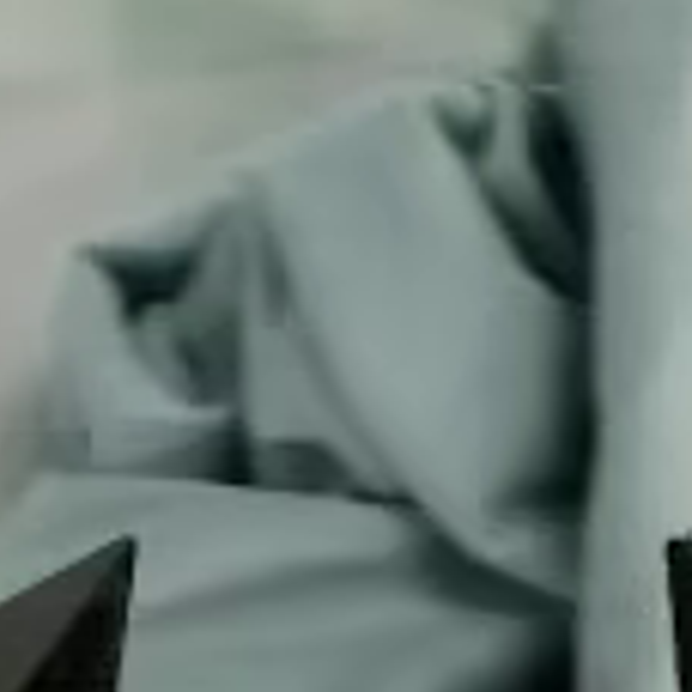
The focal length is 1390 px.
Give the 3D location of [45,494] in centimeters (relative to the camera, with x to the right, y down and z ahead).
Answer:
(-6.4, 3.2, 29.9)

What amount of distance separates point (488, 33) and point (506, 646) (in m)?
0.144

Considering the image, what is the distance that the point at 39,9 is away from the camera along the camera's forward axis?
30.5cm

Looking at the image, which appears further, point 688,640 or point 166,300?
point 166,300

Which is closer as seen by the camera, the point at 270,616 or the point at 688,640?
the point at 688,640

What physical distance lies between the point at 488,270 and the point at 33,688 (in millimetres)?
167

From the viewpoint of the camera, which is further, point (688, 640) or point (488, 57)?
point (488, 57)

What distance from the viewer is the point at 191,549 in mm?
291

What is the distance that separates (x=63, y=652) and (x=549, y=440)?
15.4cm

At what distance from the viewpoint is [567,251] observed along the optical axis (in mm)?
305

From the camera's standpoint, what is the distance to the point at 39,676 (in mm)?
155

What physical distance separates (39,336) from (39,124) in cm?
4.7

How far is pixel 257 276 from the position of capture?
0.990 feet

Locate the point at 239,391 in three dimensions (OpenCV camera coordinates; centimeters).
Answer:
(-2.3, 1.0, 30.2)

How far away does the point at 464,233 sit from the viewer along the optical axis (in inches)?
11.77

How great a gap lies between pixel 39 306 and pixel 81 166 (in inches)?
1.28

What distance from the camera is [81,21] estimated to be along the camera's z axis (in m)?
0.307

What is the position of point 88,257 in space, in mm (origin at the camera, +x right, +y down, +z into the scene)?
(-57, -19, 308)

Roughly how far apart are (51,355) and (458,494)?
3.76 inches

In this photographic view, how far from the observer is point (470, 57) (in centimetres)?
33.3

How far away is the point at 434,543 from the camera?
0.991ft
